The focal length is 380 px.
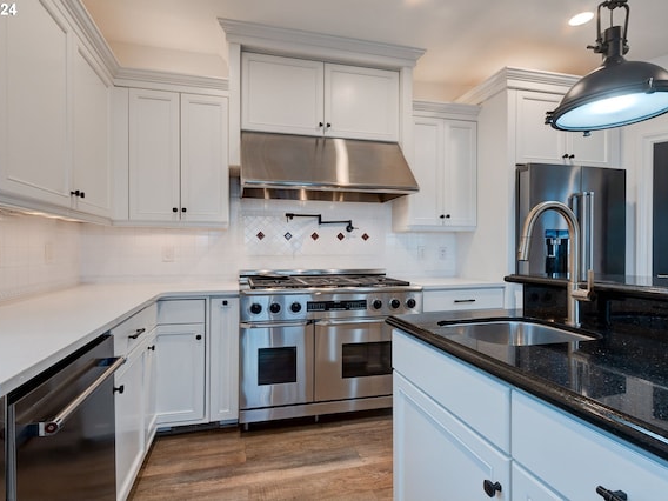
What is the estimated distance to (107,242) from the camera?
283 centimetres

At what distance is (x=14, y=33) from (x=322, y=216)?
2.16 metres

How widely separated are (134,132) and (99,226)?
0.78 m

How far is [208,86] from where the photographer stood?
2.70 m

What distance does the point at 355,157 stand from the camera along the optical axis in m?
2.84

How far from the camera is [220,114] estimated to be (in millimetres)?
2736

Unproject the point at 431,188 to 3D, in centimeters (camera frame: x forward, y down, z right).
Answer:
(321, -53, 83)

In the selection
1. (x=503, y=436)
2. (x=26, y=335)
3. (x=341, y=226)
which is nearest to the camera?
(x=503, y=436)

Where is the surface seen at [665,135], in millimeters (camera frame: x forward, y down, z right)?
(3042, -937, 2705)

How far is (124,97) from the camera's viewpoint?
259cm

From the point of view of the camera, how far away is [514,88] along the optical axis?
9.67ft

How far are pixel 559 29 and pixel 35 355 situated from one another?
11.3 feet

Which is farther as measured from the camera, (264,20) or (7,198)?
(264,20)

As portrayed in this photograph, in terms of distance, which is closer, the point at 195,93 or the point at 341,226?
the point at 195,93

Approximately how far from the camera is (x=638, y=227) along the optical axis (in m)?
3.17

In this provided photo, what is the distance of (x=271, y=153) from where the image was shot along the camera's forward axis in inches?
105

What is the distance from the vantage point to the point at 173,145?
266cm

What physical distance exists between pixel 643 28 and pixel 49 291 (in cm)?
435

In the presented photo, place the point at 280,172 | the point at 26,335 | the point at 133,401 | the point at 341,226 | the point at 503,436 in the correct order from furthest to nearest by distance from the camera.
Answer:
the point at 341,226, the point at 280,172, the point at 133,401, the point at 26,335, the point at 503,436

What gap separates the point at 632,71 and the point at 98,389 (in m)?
2.05

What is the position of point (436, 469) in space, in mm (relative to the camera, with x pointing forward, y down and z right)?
(1122, 654, 308)

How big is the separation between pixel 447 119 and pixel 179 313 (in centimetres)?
262
